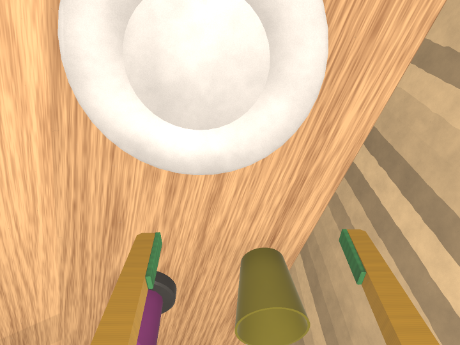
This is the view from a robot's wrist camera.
Only counting the approach direction, the spot at pixel (90, 85) is forward of the fingertip plane by 0.20 m.
The fingertips would draw even with the plate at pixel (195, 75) after a forward move of 0.21 m.
To be level with the cup, the gripper must still advance 0.13 m.
Along the tool axis, the spot at pixel (329, 87) sits beyond the tool tip by 0.21 m.
Relative to the end effector, the plate falls on the left.
The spot at pixel (238, 247) lies roughly 0.32 m from the fingertips.
